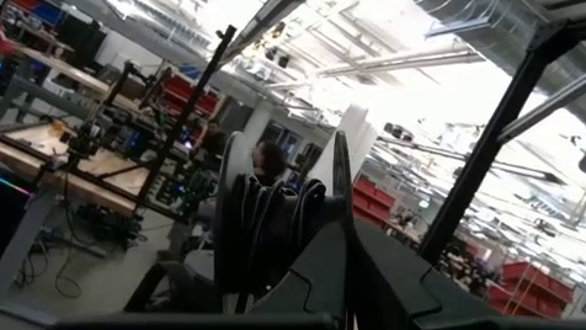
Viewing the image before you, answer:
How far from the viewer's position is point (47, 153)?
6.717 ft

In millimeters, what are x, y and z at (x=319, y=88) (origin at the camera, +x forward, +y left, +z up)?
(5456, -366, 1052)

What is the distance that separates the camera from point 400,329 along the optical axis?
62mm

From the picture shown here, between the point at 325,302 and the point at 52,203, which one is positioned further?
the point at 52,203

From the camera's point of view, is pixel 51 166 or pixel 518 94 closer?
pixel 518 94

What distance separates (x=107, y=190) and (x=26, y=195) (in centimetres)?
41.2

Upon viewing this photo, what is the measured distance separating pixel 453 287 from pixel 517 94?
2.543 feet

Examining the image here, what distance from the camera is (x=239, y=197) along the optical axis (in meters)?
0.124

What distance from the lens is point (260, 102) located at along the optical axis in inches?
214.78

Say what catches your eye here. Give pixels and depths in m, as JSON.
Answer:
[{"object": "reel", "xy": [268, 227], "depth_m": 0.122}]

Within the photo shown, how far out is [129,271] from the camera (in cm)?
296.5

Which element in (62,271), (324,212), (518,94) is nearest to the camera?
(324,212)

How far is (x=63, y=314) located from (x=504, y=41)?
3191 millimetres

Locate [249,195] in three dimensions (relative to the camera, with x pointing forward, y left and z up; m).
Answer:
(0.126, 0.014, -0.010)

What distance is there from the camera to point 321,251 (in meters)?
0.081

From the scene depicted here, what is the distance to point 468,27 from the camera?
2641mm

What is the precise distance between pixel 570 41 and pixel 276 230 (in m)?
0.793

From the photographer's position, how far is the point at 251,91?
5437 millimetres
